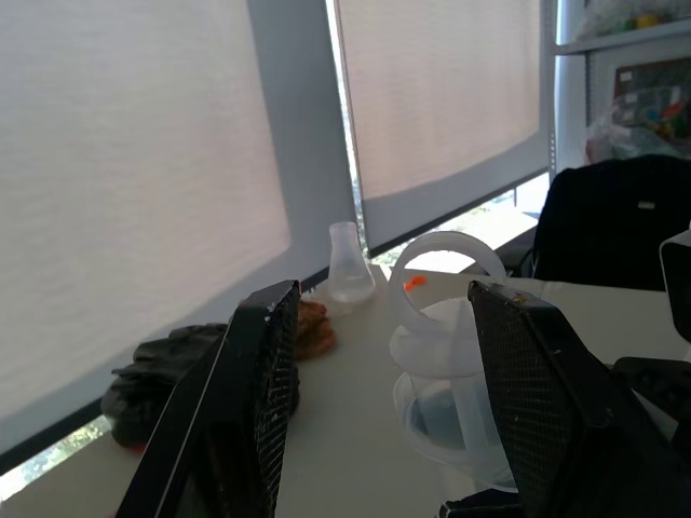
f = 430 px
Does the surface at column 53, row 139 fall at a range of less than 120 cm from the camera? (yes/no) Yes
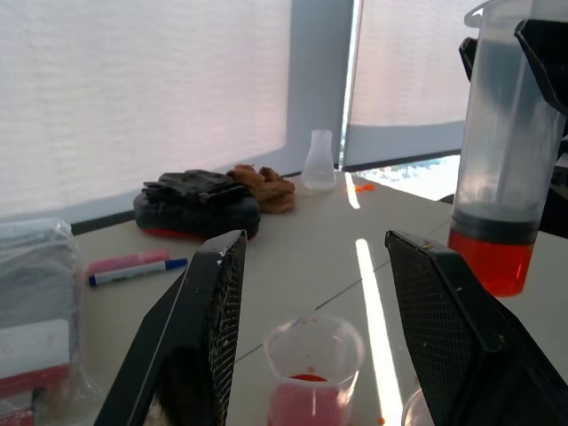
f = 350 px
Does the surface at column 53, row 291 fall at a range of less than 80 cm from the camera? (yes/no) Yes
